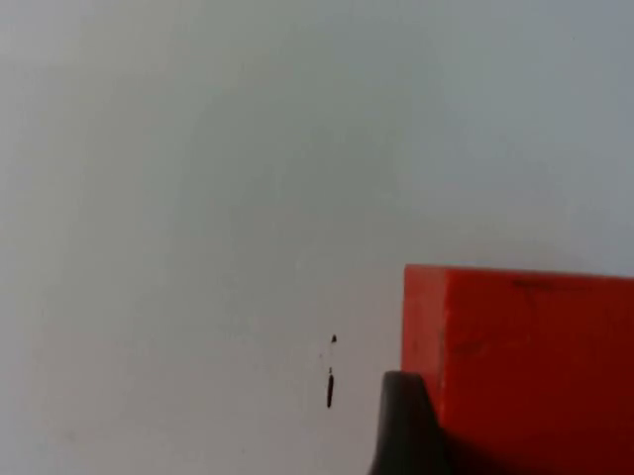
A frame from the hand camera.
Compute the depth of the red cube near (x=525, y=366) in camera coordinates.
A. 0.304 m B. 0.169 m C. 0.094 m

C

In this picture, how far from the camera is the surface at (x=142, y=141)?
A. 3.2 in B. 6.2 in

B

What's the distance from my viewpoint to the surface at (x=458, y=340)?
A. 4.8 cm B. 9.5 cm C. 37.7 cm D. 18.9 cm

B

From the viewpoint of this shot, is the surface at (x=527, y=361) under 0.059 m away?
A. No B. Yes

A

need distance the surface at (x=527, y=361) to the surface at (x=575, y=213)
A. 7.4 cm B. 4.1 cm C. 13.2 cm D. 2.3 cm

A

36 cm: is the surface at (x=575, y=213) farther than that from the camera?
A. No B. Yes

A

